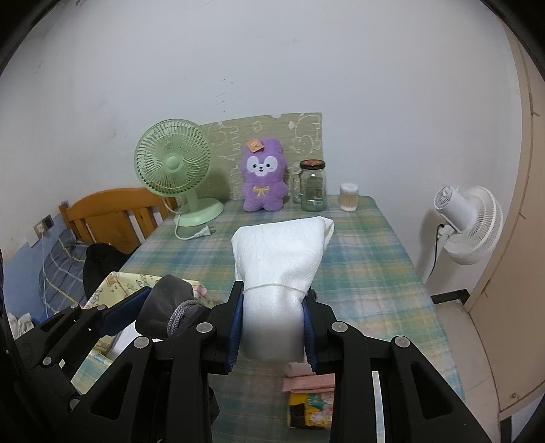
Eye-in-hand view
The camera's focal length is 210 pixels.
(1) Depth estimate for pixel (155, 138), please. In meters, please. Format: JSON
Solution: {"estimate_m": 0.427}
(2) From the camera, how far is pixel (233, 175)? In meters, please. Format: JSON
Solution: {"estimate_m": 0.687}
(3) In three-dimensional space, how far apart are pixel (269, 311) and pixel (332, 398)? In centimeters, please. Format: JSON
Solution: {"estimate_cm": 18.6}
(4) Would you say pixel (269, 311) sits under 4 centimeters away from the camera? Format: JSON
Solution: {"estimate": false}
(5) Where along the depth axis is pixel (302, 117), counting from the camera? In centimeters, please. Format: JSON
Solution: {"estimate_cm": 56.1}
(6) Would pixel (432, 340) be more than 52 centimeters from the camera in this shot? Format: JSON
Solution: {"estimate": false}
